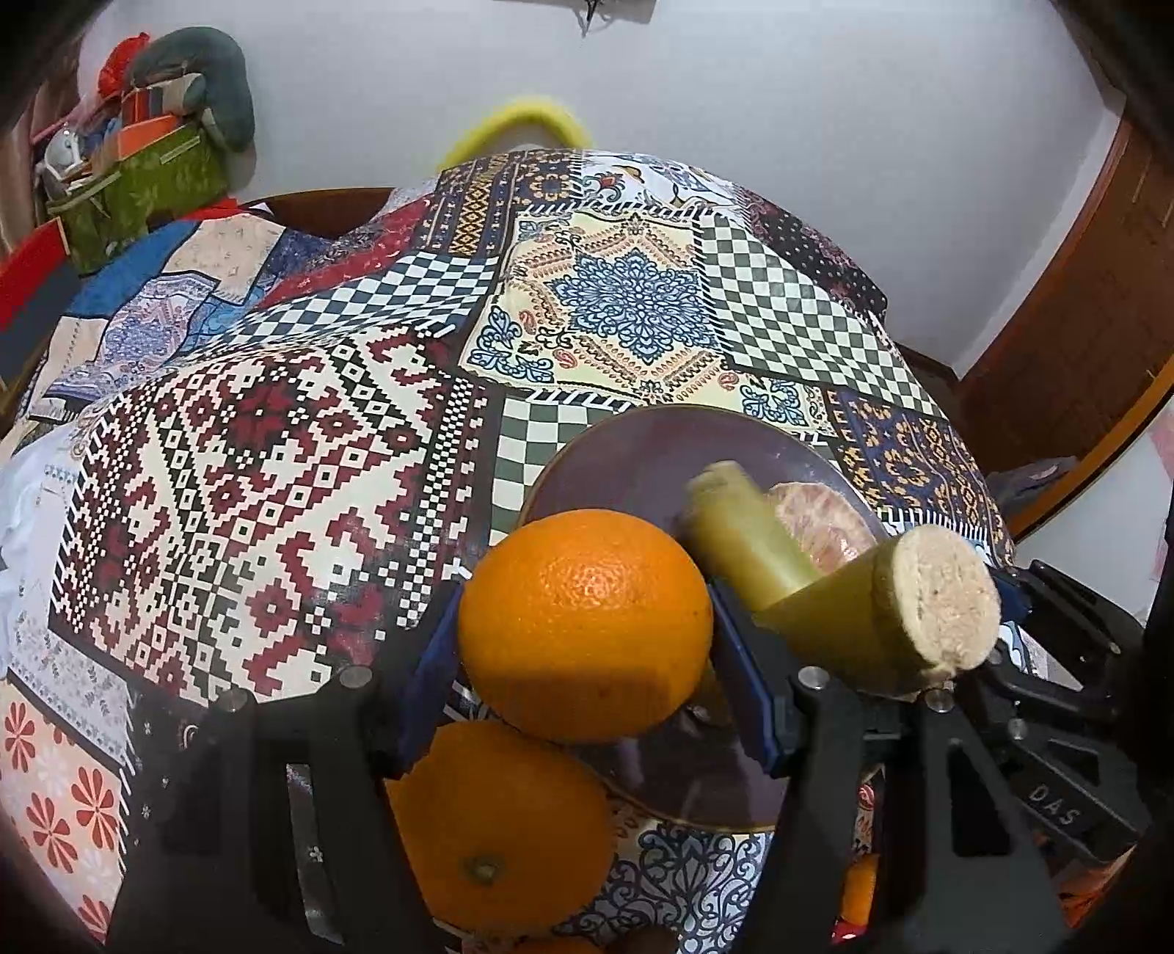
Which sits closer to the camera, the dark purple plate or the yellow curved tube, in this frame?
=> dark purple plate
